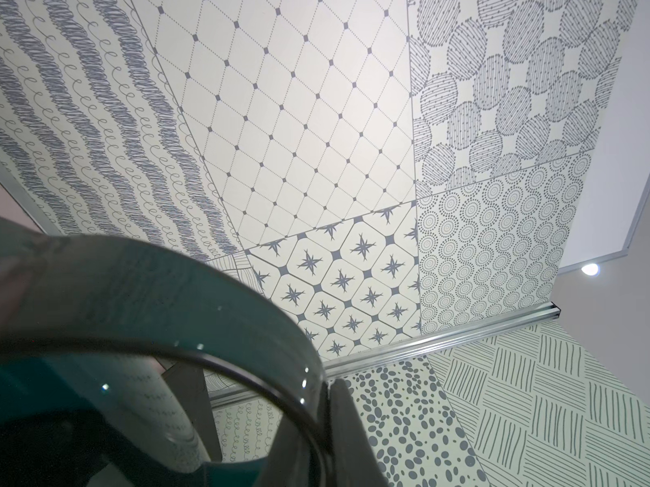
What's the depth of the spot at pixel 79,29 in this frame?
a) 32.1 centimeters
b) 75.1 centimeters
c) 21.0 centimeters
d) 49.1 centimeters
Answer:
a)
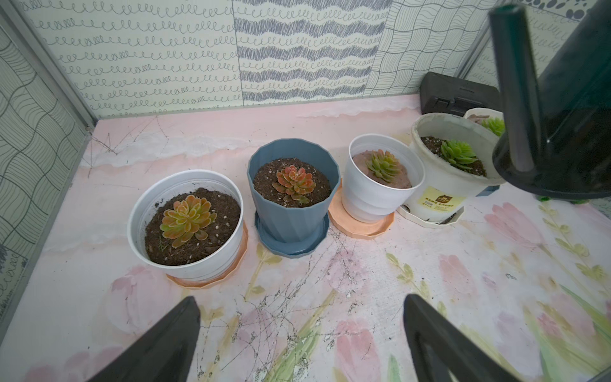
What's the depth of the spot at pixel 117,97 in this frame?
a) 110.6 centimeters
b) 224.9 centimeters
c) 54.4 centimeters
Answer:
c)
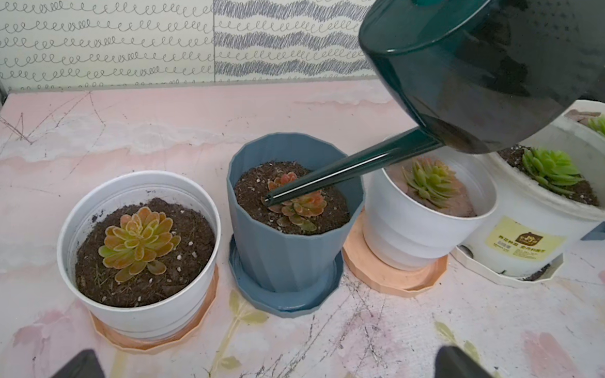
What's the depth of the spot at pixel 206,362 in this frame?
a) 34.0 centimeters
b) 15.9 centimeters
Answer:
a)
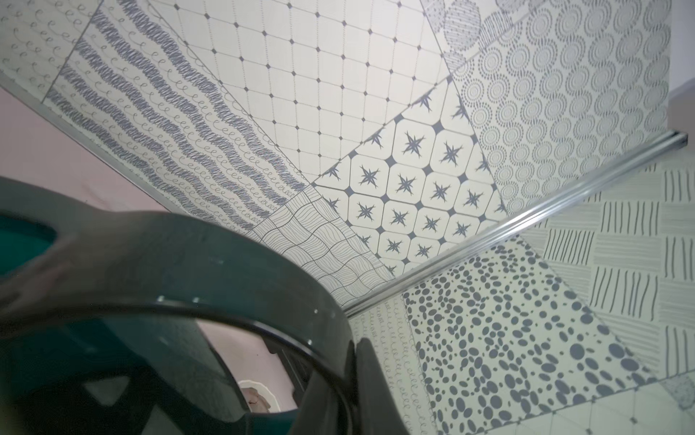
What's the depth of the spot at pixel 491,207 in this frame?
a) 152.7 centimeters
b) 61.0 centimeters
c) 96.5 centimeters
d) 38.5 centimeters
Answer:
b)
